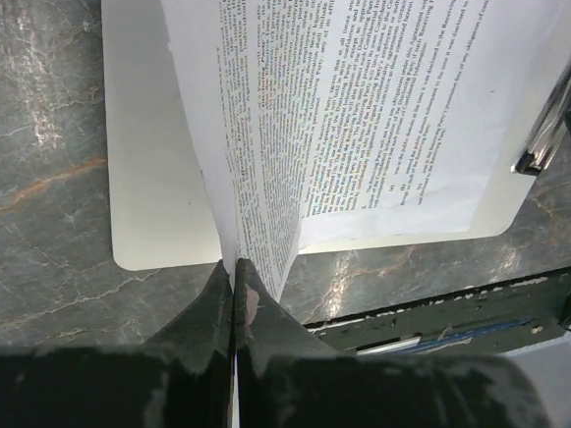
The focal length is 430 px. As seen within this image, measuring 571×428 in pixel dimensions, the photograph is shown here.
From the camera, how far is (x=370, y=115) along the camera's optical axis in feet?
0.83

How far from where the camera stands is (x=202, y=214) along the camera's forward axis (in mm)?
249

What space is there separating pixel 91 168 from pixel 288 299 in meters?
0.18

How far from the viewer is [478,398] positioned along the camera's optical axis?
32 millimetres

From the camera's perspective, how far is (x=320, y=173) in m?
0.26

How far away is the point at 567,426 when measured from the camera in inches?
30.78

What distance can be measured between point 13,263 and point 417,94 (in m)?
0.25

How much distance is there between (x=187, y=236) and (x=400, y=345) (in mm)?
264

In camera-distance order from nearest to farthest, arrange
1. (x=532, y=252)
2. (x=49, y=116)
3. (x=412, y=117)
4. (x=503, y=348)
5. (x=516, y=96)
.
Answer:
(x=49, y=116)
(x=412, y=117)
(x=516, y=96)
(x=532, y=252)
(x=503, y=348)

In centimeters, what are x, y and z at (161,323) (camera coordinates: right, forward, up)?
(-8.7, 28.8, -7.6)

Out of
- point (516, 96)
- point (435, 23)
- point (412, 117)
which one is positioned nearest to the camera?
point (435, 23)

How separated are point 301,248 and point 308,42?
5.37 inches

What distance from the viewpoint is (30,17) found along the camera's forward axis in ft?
0.53

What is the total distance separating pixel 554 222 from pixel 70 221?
1.275 ft

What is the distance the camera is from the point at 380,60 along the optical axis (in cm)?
23.5

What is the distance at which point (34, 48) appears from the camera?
0.17 meters

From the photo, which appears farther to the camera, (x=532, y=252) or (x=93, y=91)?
(x=532, y=252)

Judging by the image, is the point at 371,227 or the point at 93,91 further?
the point at 371,227

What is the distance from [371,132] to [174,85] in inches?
4.78

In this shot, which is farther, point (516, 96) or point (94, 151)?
point (516, 96)

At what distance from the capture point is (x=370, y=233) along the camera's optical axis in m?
0.31

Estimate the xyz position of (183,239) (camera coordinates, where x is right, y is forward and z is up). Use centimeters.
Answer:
(-6.3, 25.3, -1.5)

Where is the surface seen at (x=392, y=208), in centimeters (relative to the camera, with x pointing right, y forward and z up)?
(7.4, 30.5, 0.4)
